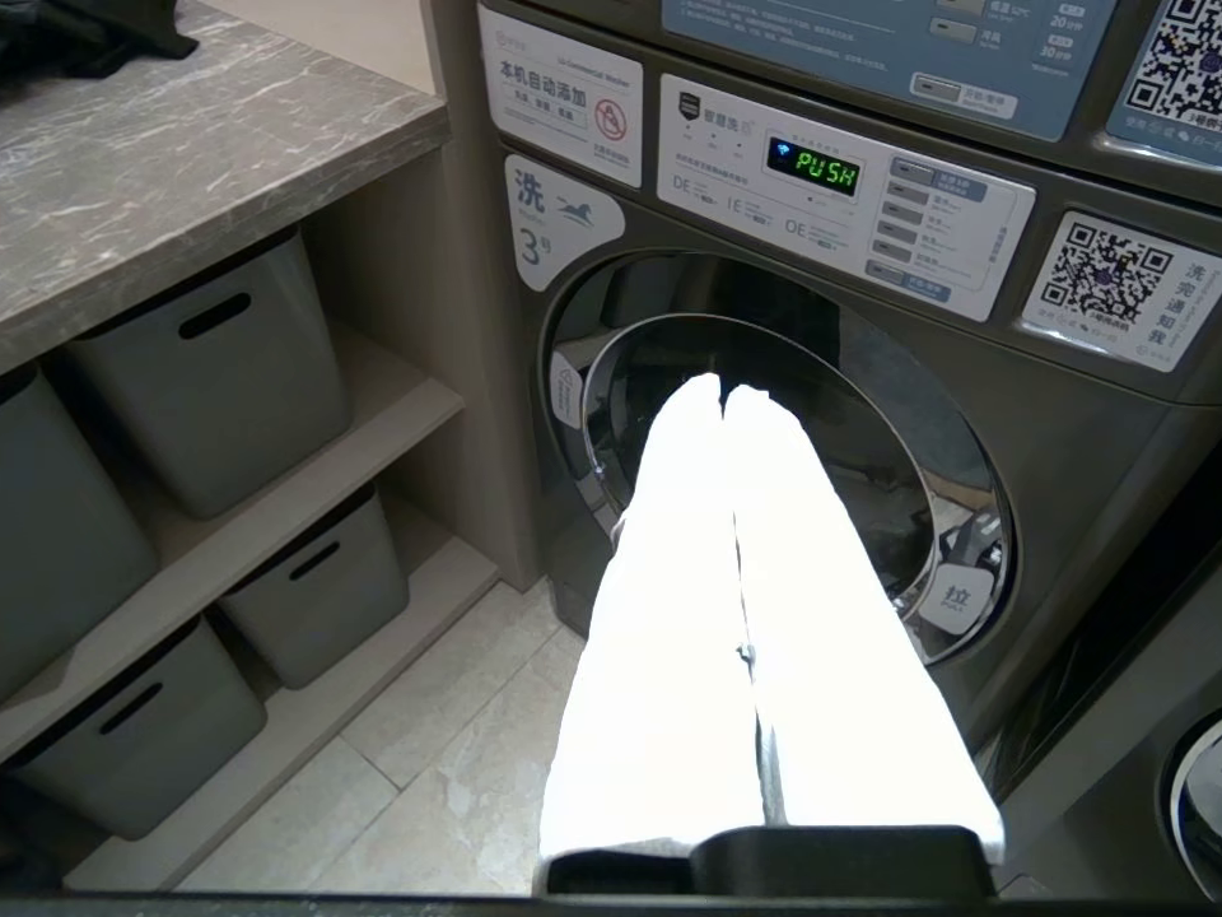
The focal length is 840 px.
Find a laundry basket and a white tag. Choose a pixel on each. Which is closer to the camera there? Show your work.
Laundry basket: pixel (213, 373), depth ≈ 84.7 cm
White tag: pixel (563, 87), depth ≈ 67.1 cm
Compare the depths: 67.1 < 84.7
Answer: white tag
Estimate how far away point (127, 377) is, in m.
0.775
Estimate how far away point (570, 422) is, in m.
0.986
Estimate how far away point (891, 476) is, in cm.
75.0
